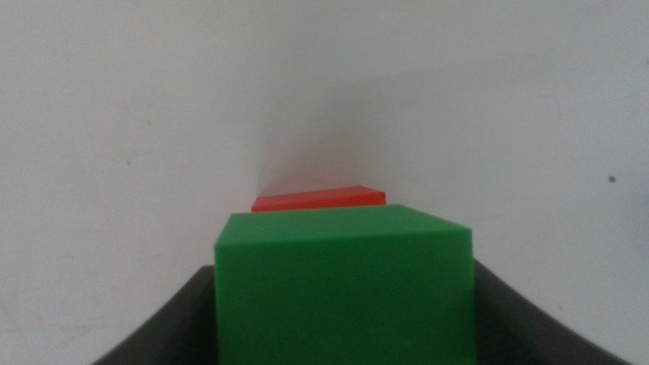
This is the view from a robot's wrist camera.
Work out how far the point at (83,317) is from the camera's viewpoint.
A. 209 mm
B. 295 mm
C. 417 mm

A

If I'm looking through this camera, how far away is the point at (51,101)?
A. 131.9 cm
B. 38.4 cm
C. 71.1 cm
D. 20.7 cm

D

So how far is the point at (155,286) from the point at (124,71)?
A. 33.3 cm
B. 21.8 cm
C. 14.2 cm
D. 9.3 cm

D

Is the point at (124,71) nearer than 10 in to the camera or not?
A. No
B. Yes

B

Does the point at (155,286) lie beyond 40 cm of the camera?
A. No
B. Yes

A

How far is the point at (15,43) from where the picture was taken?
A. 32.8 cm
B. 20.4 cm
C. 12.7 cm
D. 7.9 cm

B

